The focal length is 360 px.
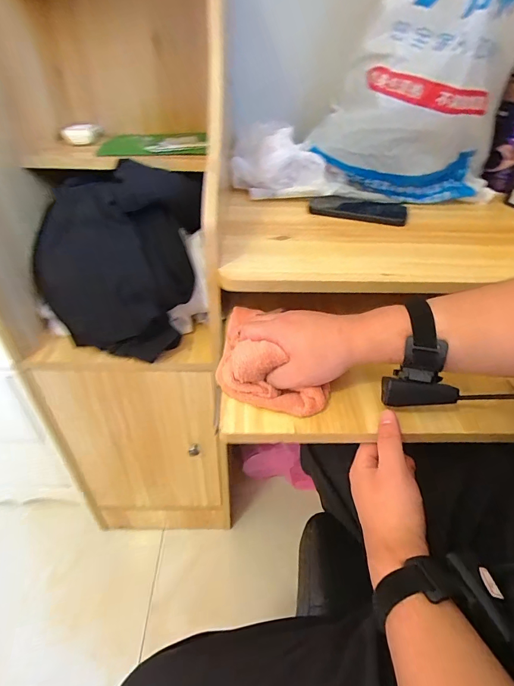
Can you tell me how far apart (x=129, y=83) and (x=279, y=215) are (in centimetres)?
54.3

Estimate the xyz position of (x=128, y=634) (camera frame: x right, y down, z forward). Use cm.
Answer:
(-27.4, 62.2, 77.0)

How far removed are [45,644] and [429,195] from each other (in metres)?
1.194

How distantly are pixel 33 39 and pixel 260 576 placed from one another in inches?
47.65

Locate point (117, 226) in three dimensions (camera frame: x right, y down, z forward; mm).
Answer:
(-196, -164, 508)

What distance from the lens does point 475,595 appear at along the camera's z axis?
27.9cm

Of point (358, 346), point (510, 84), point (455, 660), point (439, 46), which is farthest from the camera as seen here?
point (510, 84)

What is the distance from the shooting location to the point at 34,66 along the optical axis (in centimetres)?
71.9

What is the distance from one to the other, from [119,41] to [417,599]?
3.290ft

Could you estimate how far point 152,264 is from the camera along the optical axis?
0.534 m

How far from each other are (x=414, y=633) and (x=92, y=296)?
52.1 cm

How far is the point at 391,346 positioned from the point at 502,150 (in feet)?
2.124

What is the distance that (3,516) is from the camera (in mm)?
934

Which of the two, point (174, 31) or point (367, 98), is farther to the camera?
point (174, 31)

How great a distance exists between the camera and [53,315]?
599 mm

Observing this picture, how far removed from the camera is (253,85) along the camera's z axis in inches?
30.73

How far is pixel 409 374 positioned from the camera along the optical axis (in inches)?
14.46

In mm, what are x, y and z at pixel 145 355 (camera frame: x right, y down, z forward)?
(-178, 20, 575)

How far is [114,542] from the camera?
905mm

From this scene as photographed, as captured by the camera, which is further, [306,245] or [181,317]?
[181,317]

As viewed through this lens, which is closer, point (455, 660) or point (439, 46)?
point (455, 660)

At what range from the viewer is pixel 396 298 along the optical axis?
462 millimetres

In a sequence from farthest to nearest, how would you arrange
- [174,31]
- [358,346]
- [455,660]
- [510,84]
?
[174,31], [510,84], [358,346], [455,660]
